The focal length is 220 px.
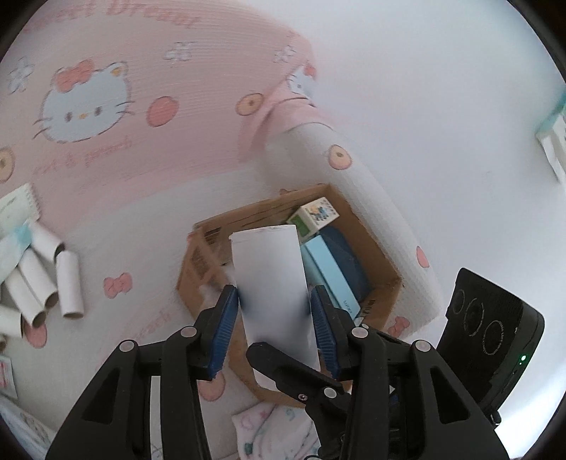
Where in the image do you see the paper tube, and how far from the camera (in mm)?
(269, 269), 106 mm

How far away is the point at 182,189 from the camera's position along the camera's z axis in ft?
1.484

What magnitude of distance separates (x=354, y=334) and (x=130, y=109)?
1.517ft

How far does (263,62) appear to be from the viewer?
391 millimetres

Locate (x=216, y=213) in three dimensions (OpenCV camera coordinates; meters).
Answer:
(-0.138, -0.048, 0.470)

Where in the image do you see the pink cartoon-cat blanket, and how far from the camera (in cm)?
(142, 149), 35.9 cm

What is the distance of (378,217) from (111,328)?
511 mm

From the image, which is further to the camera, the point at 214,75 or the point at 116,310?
the point at 214,75

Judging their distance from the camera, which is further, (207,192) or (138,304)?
(207,192)

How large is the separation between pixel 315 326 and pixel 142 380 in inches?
3.34

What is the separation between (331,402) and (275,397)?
23.2 centimetres

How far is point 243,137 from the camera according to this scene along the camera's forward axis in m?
0.504

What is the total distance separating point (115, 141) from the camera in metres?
0.302

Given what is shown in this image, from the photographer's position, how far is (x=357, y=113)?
17.90 inches

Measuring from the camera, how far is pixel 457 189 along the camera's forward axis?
0.362 meters

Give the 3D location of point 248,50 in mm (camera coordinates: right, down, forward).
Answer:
(-67, -405, 345)

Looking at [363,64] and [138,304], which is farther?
[363,64]

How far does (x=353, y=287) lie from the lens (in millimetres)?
374

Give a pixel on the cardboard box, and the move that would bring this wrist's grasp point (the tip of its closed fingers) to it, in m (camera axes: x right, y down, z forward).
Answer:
(375,255), offset (0.189, 0.004, 0.263)

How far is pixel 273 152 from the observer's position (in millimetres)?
483
